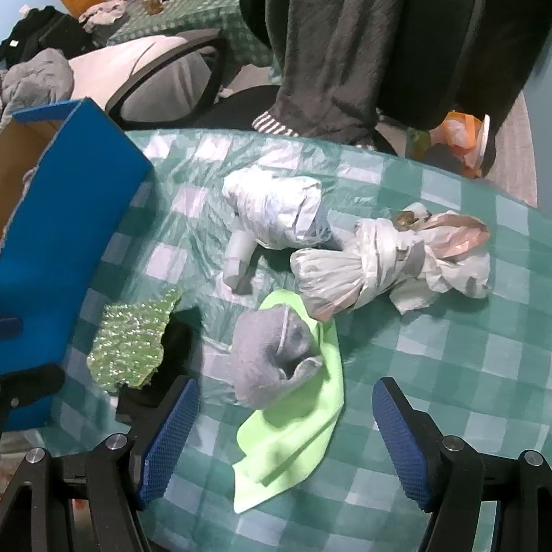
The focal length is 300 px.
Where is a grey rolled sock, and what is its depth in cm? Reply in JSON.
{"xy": [271, 353], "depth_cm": 15.8}
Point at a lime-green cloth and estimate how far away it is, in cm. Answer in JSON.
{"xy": [293, 429], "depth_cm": 19.0}
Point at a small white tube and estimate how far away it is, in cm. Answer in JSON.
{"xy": [237, 263], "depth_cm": 20.9}
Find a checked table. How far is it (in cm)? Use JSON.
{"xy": [518, 405], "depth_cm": 17.1}
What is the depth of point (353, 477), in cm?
18.5
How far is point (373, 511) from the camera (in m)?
0.18
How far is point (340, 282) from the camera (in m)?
0.17
